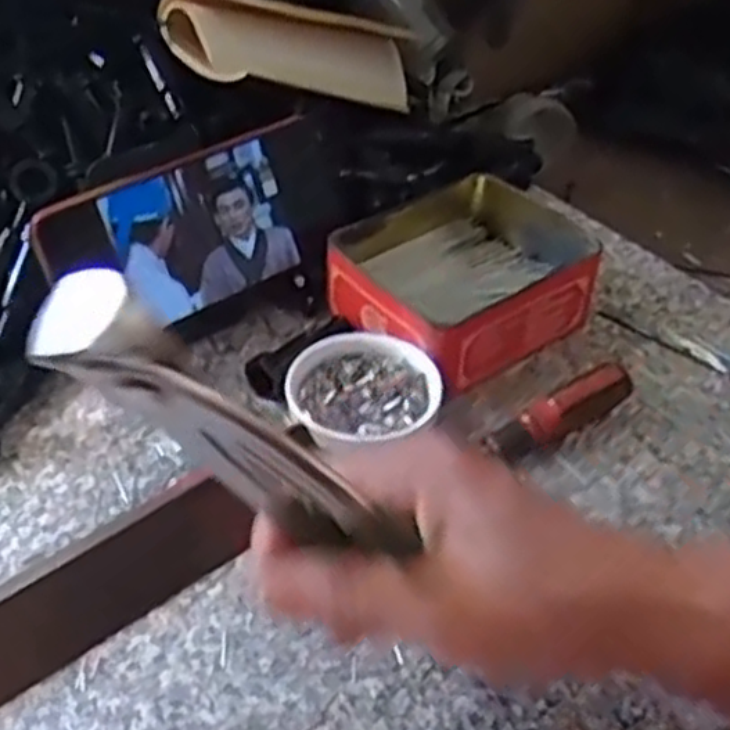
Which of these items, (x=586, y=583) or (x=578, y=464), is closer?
(x=586, y=583)

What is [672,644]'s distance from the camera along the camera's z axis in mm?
266

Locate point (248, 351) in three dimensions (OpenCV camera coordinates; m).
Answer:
(-0.063, -0.008, 0.512)

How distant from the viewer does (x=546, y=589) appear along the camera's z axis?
0.27m

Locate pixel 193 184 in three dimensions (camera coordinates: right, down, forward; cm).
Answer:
(-8.9, -9.3, 48.2)

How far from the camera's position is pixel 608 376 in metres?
0.47

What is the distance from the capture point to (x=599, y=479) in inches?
17.69

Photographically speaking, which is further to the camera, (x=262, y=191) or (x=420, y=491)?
(x=262, y=191)

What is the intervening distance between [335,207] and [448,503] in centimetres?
28.7

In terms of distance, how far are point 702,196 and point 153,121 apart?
0.40m

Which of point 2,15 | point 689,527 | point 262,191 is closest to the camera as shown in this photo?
point 689,527

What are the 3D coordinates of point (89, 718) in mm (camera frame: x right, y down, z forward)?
(-103, 132, 350)

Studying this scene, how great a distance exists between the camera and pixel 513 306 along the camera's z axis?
1.608 feet

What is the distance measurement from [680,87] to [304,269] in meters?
0.37

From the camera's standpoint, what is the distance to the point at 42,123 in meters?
0.54

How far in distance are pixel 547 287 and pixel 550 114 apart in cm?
25.7

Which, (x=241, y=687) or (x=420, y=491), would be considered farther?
(x=241, y=687)

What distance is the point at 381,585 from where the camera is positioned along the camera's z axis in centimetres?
27.8

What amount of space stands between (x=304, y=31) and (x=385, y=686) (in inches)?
17.02

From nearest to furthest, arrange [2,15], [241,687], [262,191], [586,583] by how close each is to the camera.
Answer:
[586,583], [241,687], [262,191], [2,15]

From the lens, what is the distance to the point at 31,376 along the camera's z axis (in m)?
0.48

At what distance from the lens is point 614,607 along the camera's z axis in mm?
266

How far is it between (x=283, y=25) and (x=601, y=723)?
1.488 feet
